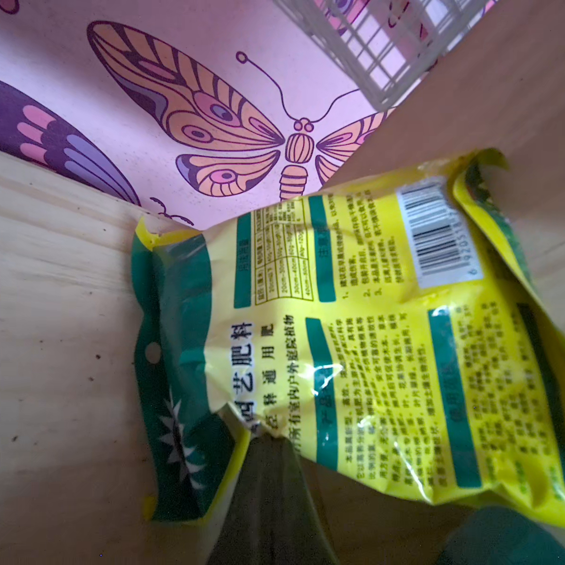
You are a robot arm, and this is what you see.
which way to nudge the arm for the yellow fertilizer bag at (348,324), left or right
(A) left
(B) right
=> B
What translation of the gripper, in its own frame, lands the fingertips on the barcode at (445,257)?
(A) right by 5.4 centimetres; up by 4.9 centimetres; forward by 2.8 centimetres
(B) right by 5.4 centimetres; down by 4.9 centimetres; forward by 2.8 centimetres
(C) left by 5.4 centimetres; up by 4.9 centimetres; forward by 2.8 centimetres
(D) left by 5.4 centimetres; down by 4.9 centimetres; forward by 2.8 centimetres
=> A
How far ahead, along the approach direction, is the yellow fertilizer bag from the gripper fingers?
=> 2.0 centimetres
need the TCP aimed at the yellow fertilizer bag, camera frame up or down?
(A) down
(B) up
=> B
